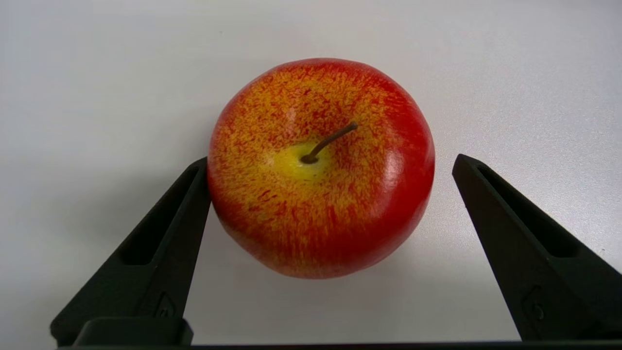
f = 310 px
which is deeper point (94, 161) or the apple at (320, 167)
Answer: Point (94, 161) is more distant.
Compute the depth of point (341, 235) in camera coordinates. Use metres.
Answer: Looks like 0.087 m.
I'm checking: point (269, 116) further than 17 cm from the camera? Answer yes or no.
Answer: no
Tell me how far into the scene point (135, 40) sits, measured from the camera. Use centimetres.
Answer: Point (135, 40) sits about 18.5 cm away.
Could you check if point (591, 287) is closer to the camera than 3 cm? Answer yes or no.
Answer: no
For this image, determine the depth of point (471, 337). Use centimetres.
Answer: Somewhere near 14.6 cm.
